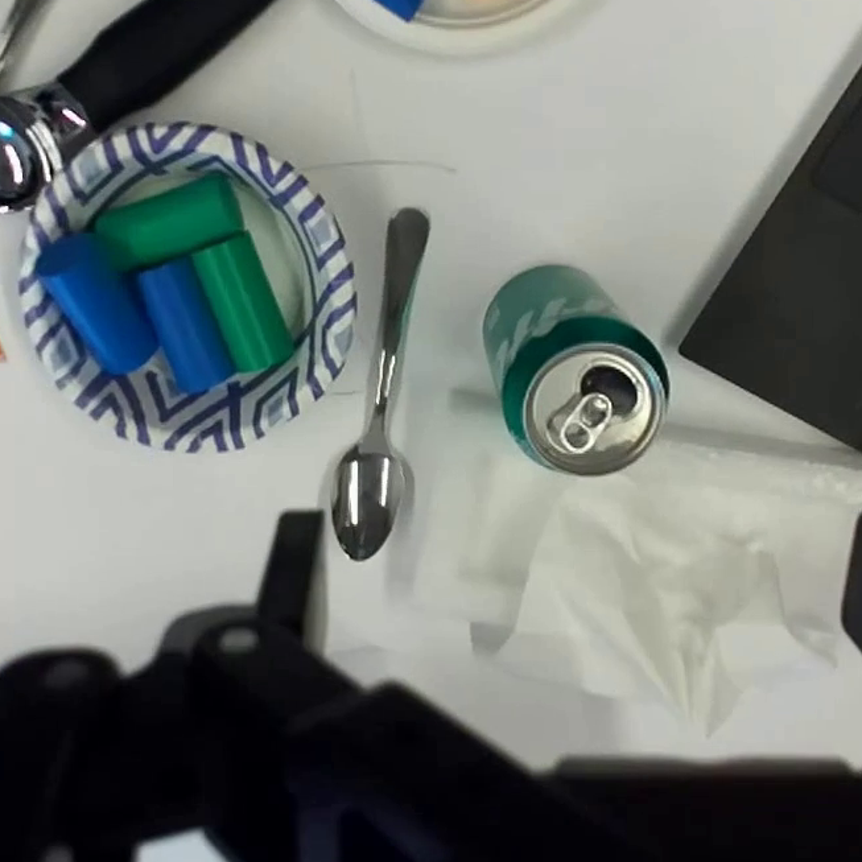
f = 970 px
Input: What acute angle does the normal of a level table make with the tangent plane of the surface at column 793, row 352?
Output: 89°
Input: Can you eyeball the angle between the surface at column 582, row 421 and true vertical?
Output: 80°
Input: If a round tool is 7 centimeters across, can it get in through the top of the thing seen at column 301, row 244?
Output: Yes
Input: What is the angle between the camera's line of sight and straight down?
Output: 21°
